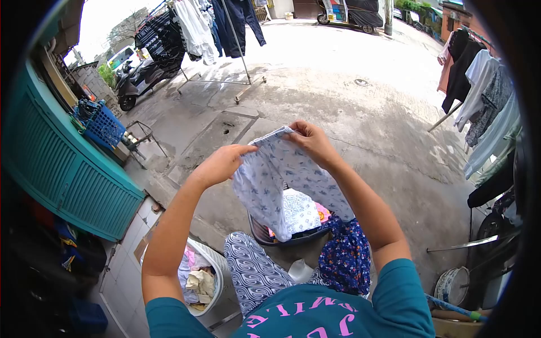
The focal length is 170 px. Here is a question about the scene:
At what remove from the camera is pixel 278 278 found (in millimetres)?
486

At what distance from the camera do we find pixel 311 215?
80.7cm

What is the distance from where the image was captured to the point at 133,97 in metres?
2.672

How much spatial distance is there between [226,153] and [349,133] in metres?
1.385

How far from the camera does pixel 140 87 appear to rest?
2.687 m

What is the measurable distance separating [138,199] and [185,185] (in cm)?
145.7

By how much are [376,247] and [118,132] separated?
201.6 centimetres

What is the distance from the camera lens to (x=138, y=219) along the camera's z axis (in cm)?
127.3

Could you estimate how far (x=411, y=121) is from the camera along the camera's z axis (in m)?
1.350

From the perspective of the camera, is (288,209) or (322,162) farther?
(288,209)

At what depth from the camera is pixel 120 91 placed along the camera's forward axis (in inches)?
83.89

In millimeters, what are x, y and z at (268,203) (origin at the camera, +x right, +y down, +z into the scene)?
(13, 78, 497)

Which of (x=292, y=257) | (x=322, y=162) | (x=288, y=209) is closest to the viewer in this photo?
(x=322, y=162)

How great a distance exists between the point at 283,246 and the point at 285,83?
189.7 centimetres

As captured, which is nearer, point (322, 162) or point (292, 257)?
point (322, 162)

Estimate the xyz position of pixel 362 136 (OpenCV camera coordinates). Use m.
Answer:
(0.869, -0.352, 1.315)

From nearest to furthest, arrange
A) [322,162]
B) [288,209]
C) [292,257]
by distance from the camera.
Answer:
[322,162], [288,209], [292,257]

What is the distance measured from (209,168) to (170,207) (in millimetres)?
97

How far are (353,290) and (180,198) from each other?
508 mm

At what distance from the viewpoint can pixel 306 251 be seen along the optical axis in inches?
37.10

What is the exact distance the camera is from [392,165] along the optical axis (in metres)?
1.122

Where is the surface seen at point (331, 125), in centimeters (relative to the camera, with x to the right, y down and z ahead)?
(62.6, -47.0, 146.7)
